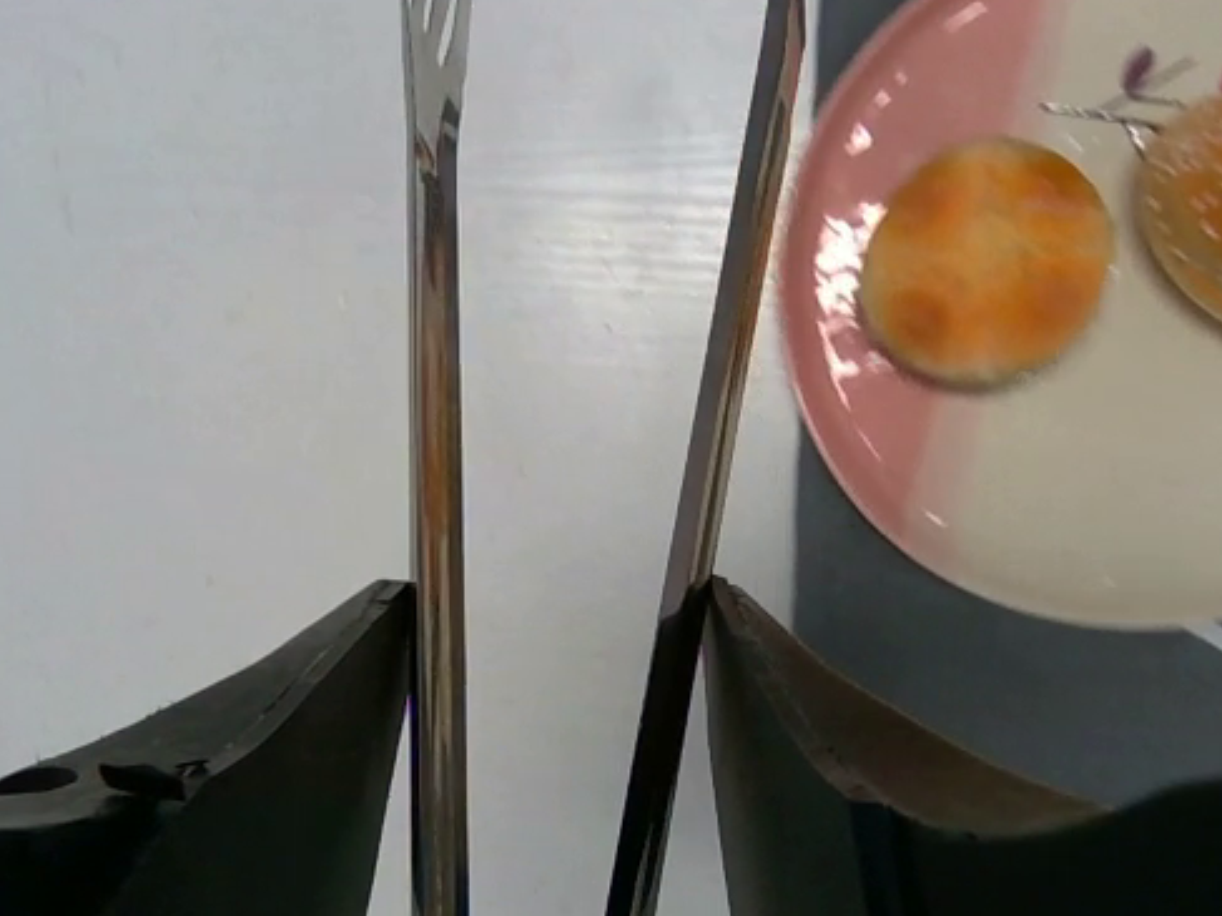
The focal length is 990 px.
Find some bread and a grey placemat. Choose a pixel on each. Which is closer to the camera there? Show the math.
Bread: at (989, 252), depth ≈ 26.0 cm
Grey placemat: at (1112, 716), depth ≈ 30.4 cm
Depths: 26.0 < 30.4
Answer: bread
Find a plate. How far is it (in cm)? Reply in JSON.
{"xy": [1180, 478], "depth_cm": 29.2}
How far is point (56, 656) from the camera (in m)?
0.397
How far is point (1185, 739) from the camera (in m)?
0.299
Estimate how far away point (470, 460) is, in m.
0.348
